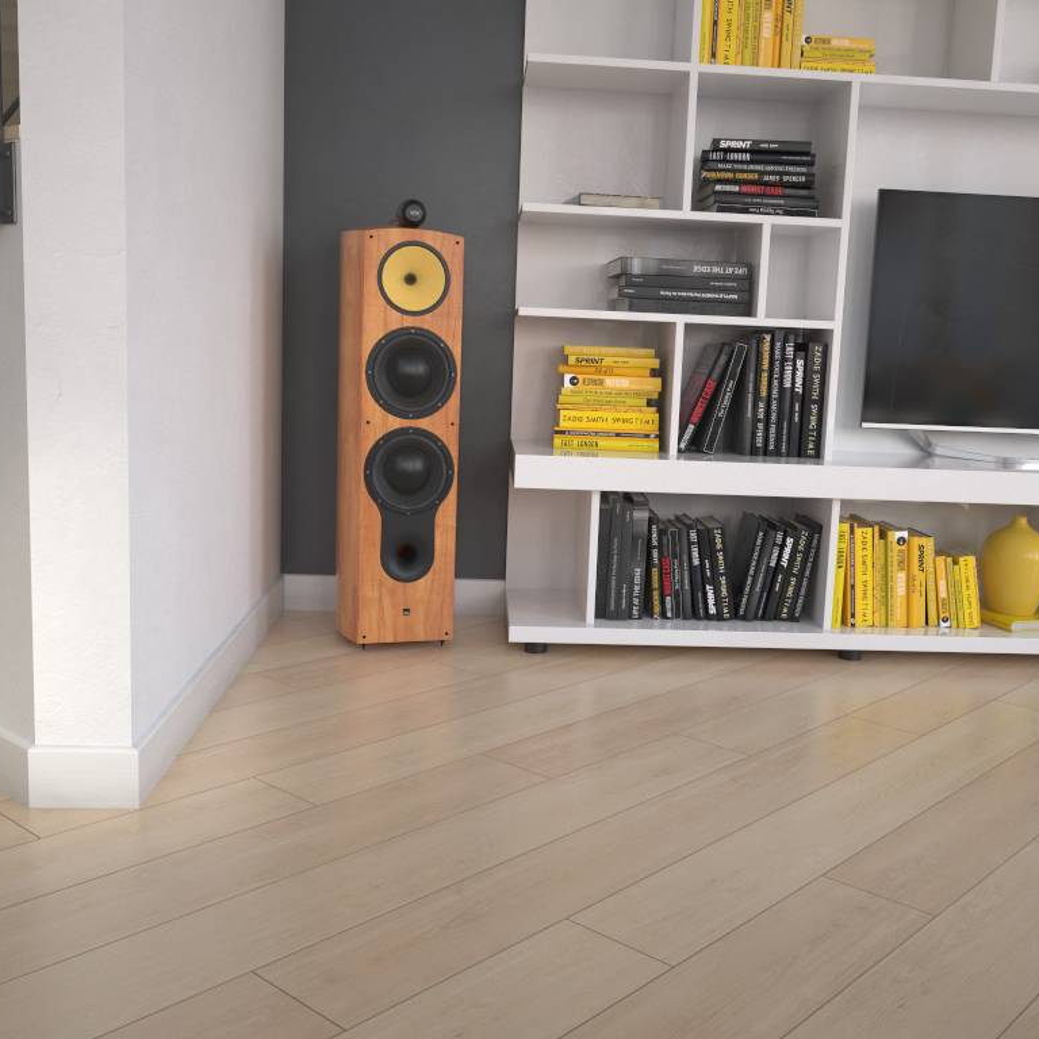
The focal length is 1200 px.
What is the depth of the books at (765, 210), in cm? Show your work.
Edges: (699, 208), (817, 214)
True size: about 30.7 cm
Apparent size = sqrt((817 - 699)^2 + (214 - 208)^2) = 118 px
Depth = focal length * true size / apparent size = 1200 * 30.7 / 118 = 312.2 cm
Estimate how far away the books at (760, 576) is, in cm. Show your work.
Edges: (776, 525), (749, 620)
True size: about 26.1 cm
Apparent size = sqrt((776 - 749)^2 + (620 - 525)^2) = 99 px
Depth = focal length * true size / apparent size = 1200 * 26.1 / 99 = 316.4 cm
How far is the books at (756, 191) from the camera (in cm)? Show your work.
Edges: (697, 192), (815, 189)
True size: about 30.7 cm
Apparent size = sqrt((815 - 697)^2 + (192 - 189)^2) = 118 px
Depth = focal length * true size / apparent size = 1200 * 30.7 / 118 = 312.2 cm
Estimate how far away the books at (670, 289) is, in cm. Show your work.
Edges: (609, 282), (750, 288)
True size: about 37.1 cm
Apparent size = sqrt((750 - 609)^2 + (288 - 282)^2) = 141 px
Depth = focal length * true size / apparent size = 1200 * 37.1 / 141 = 315.7 cm
